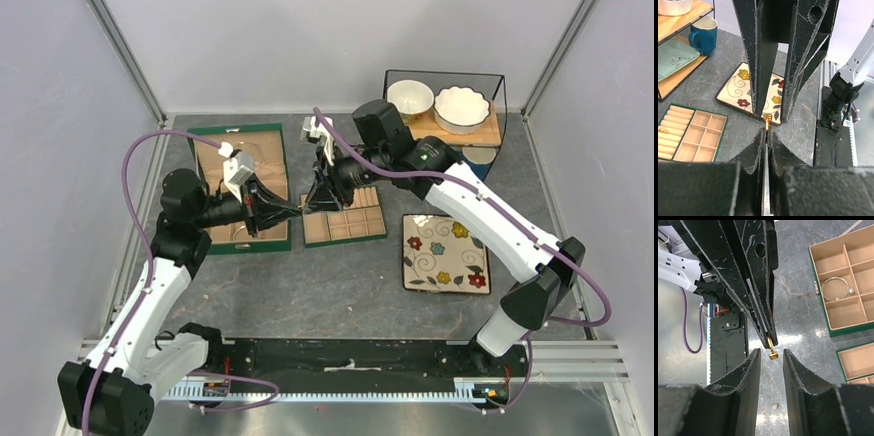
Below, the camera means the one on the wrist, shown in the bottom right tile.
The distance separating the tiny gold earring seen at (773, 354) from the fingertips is 0.002 metres.
